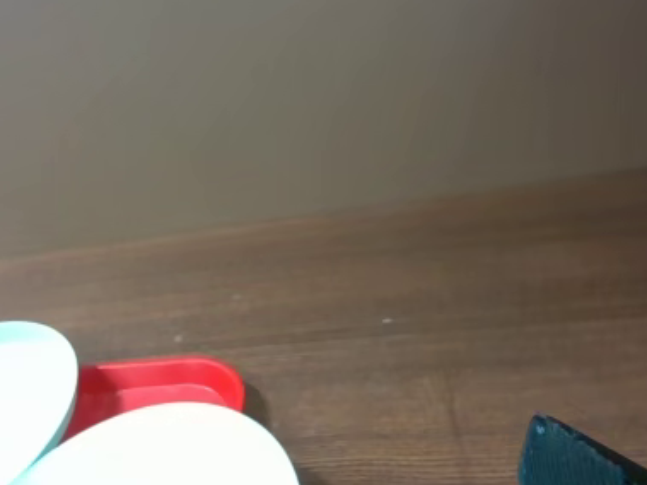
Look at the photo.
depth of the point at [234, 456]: 11.6 in
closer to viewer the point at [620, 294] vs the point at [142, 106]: The point at [620, 294]
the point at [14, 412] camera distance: 14.4 in
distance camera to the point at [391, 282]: 18.8 in
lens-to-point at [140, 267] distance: 22.2 in
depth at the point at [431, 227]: 22.0 in
